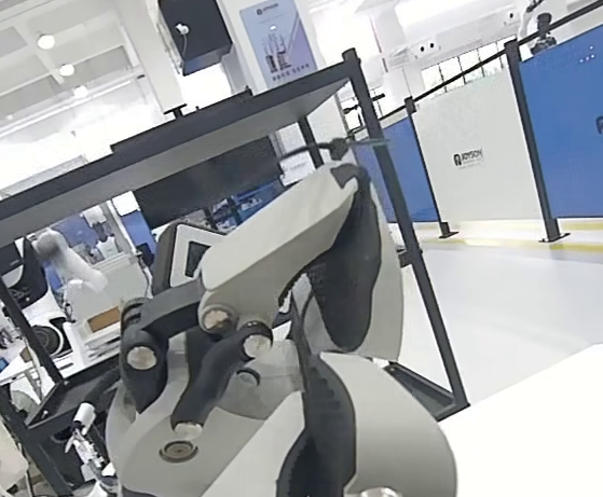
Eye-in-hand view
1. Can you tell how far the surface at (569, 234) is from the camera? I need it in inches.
127.7 in
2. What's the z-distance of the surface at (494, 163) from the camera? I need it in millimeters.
3553 mm
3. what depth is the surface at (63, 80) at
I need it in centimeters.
516.1 cm
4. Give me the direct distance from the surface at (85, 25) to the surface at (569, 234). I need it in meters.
4.168 m
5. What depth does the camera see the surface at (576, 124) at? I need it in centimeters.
294.9 cm
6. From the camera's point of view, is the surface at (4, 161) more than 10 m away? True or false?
false
